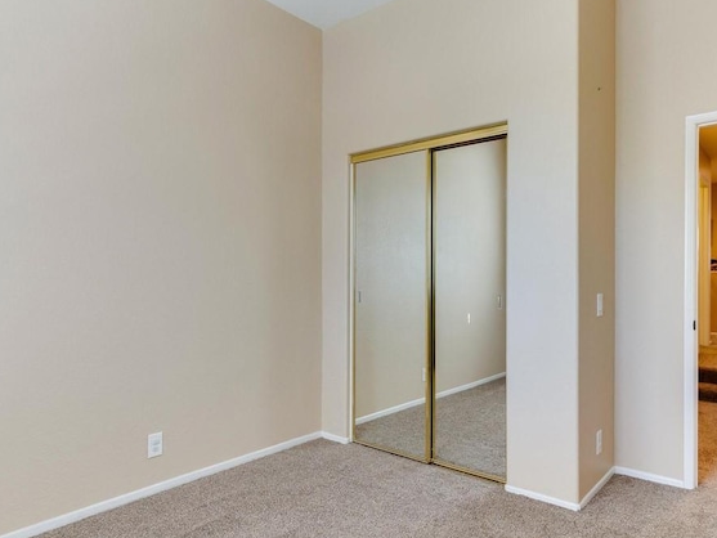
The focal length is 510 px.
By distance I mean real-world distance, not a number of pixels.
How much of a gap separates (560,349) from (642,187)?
1117 mm

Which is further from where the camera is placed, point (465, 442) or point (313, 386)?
point (313, 386)

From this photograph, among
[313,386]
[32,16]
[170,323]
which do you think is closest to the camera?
[32,16]

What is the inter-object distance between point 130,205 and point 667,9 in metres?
3.09

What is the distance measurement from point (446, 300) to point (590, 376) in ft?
3.03

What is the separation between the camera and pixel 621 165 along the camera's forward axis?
9.87 ft

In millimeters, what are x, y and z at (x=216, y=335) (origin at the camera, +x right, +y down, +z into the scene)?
(-841, 393, 2961)

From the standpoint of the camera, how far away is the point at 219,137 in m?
3.00

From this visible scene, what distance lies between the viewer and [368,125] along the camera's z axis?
3435mm

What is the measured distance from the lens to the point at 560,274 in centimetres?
256

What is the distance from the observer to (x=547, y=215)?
2.61 meters

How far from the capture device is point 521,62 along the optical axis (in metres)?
2.75

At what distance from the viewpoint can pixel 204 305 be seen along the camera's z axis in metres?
2.90

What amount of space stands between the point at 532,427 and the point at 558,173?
1308 millimetres

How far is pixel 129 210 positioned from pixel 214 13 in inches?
52.1

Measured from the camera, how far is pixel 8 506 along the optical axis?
6.95 ft

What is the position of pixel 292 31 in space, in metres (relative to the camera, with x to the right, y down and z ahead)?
(-0.45, -1.62, 3.48)

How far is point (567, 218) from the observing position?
2.54 m

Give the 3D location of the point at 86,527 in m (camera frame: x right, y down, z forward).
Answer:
(-1.26, 1.20, 2.27)

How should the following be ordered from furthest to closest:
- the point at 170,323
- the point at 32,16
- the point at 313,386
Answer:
the point at 313,386
the point at 170,323
the point at 32,16

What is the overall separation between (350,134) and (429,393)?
1818mm

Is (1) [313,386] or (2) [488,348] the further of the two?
(1) [313,386]

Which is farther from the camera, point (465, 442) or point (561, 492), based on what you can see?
point (465, 442)
